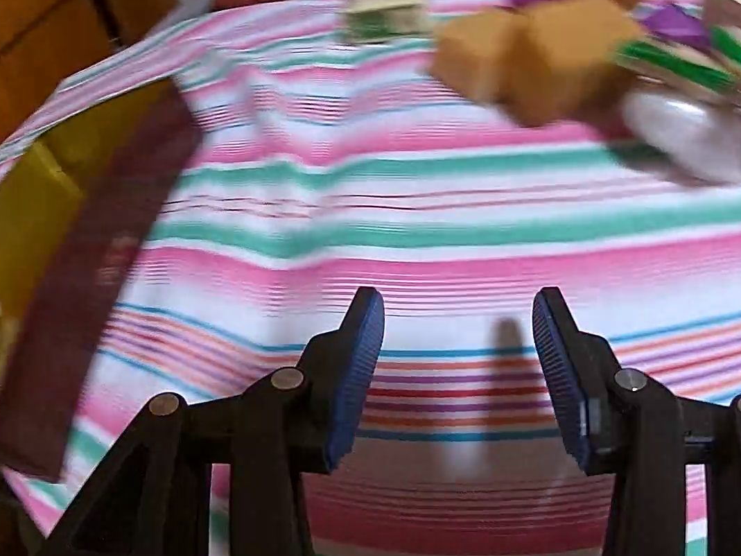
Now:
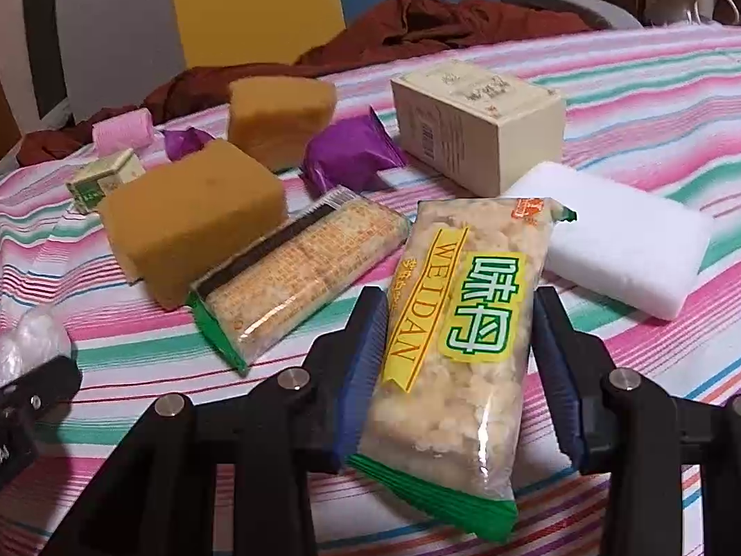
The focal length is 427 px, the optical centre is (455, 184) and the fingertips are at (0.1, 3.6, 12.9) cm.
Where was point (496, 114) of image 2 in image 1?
out of view
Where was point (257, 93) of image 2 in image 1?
out of view
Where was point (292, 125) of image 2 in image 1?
out of view
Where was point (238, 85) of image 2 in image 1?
out of view
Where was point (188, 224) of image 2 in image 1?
[596, 50]
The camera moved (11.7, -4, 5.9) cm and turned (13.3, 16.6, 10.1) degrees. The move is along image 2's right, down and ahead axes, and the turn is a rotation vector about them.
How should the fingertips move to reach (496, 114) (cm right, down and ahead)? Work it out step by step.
In image 1: out of view, so can't triangulate
Depth ≈ 20.7 cm
Right of the camera = (x - centre x) × depth / focal length = (496 - 455) × 20.7 / 427 = 2.0 cm
Down from the camera = (y - centre y) × depth / focal length = (114 - 184) × 20.7 / 427 = -3.4 cm
Offset = (right, down, depth) - fingertips = (2.0, -3.4, 20.7) - (0.1, 3.6, 12.9) = (1.9, -7.0, 7.8) cm
Is that point where the fingertips would close? no
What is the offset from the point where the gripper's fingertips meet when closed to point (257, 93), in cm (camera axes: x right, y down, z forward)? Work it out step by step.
In image 1: out of view, so can't triangulate
Depth ≈ 23.5 cm
Right of the camera ≈ -12.1 cm
Down from the camera ≈ -5.6 cm
Offset = (right, down, depth) - fingertips = (-12.1, -5.6, 23.5) - (0.1, 3.6, 12.9) = (-12.2, -9.2, 10.6) cm
Is that point where the fingertips would close? no
